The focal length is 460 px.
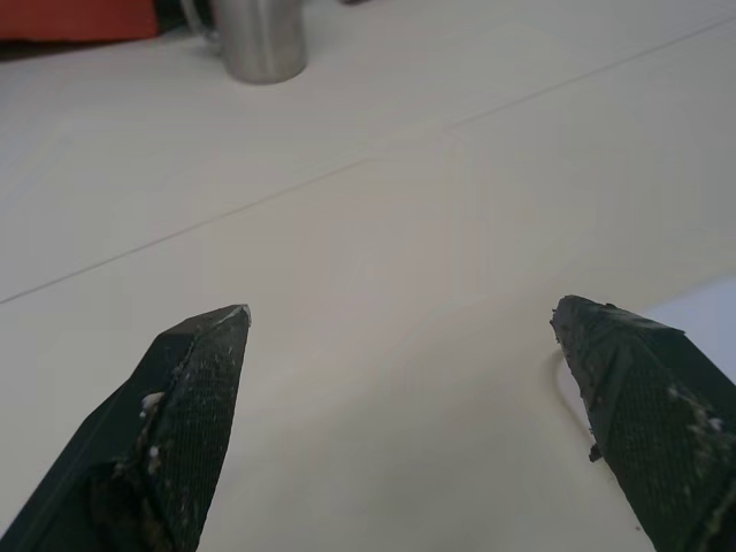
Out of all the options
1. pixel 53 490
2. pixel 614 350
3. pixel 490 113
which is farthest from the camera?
pixel 490 113

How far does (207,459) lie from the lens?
0.07m

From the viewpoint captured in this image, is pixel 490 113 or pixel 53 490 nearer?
pixel 53 490

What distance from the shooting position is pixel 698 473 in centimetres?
6.0

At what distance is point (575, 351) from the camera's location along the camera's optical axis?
0.09m

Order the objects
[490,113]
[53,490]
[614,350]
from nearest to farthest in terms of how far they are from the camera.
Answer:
[53,490], [614,350], [490,113]

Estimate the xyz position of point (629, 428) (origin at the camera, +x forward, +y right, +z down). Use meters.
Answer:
(0.075, 0.042, 0.025)

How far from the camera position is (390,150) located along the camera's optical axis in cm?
34.0

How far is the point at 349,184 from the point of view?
0.32 metres

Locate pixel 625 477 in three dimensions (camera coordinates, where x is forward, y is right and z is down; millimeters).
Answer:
(76, 43, 34)

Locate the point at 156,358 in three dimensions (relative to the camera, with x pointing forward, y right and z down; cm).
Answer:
(7.0, -3.3, 1.3)

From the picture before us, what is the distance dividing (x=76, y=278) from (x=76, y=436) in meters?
0.25

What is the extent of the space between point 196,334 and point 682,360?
75mm

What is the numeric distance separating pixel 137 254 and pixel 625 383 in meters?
0.28

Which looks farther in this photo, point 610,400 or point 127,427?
point 610,400

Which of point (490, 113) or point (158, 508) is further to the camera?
point (490, 113)

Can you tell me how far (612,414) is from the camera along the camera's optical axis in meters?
0.08

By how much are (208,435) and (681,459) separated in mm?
71

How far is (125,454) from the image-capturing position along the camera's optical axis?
0.182 feet

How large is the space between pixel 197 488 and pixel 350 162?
0.29 meters

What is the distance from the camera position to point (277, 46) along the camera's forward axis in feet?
1.29

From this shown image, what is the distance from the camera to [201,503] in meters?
0.07
